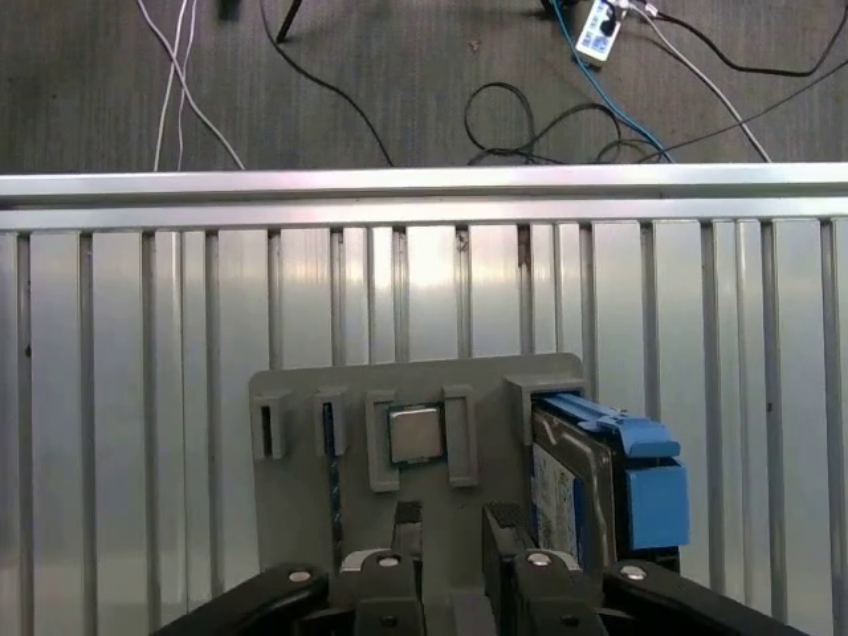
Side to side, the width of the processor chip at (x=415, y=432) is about 3.1 cm.
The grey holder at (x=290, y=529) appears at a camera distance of 32.2 cm.
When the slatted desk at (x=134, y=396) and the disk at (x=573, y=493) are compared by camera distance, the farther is the slatted desk.
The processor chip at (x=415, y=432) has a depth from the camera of 31.5 cm.
